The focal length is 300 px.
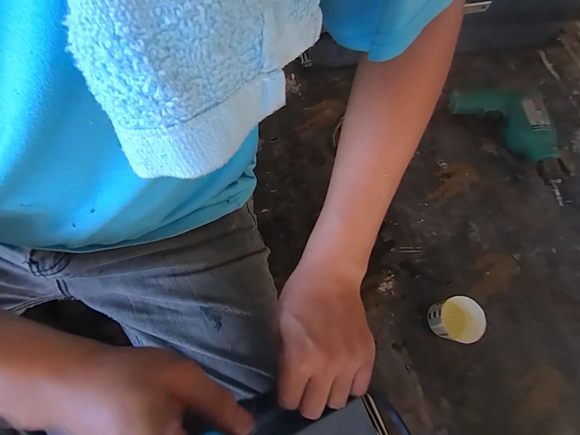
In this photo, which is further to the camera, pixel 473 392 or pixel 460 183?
pixel 460 183

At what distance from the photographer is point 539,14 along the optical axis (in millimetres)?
666

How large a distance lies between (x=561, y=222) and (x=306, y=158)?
449 millimetres

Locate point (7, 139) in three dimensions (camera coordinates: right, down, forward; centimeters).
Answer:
(-14.0, -3.9, 14.9)

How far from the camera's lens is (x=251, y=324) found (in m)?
0.307

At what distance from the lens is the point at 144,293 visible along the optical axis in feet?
0.996

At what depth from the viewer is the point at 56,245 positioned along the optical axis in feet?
0.845

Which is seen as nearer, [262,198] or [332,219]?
[332,219]

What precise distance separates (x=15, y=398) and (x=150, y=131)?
0.667 ft

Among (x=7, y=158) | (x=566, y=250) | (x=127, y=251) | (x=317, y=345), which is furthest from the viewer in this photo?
(x=566, y=250)

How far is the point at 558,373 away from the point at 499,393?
0.093 m

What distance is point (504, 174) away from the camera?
0.540 metres

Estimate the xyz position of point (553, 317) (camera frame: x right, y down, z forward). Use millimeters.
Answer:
(397, 151, 453)

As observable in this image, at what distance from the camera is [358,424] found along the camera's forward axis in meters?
0.246

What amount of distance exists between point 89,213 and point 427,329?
445 millimetres

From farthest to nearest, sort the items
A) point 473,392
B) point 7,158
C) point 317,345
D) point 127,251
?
point 473,392
point 127,251
point 317,345
point 7,158

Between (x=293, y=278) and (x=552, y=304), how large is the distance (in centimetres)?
44.7

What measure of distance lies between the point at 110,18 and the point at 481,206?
1.886 feet

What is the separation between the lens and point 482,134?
0.564m

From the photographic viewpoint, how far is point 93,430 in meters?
0.182

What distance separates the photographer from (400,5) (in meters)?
0.179

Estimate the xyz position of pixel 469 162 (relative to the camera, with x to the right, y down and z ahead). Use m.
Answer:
(0.323, -0.098, 0.541)

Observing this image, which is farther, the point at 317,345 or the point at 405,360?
the point at 405,360
